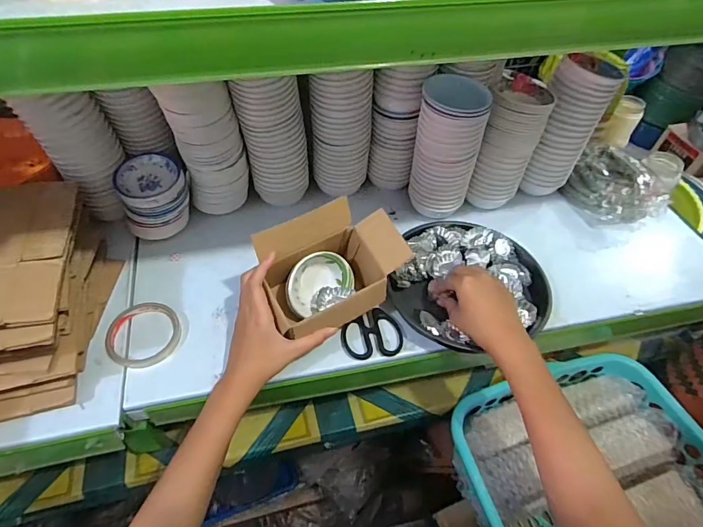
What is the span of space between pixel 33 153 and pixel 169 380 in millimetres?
451

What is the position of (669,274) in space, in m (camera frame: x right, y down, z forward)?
(0.461, 0.017, 0.633)

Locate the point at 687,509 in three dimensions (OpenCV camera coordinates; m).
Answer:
(0.424, 0.313, 0.550)

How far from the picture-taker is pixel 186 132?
1.763 ft

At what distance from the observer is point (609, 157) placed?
734 mm

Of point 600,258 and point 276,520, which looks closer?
point 600,258

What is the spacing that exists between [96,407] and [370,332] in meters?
0.334

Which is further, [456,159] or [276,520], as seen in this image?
[276,520]

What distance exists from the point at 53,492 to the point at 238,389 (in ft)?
1.047

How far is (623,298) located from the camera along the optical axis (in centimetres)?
61.0

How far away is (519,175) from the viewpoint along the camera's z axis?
2.178 ft

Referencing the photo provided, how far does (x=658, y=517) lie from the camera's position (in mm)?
548

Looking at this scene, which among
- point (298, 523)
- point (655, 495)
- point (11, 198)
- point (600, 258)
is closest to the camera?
point (11, 198)

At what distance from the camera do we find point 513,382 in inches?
18.28

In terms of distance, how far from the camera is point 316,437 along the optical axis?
0.590 metres

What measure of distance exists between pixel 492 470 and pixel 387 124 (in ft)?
1.618

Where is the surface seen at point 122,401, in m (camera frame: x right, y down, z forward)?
(-0.264, 0.159, 0.461)

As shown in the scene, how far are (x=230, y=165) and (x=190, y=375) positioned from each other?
0.298 metres

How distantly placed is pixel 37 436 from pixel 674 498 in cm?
77.9

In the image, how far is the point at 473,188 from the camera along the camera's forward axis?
66.6 centimetres

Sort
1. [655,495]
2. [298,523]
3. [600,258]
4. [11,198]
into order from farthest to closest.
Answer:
[298,523] > [600,258] > [655,495] > [11,198]

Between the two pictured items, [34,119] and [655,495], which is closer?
[34,119]

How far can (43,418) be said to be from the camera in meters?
0.439
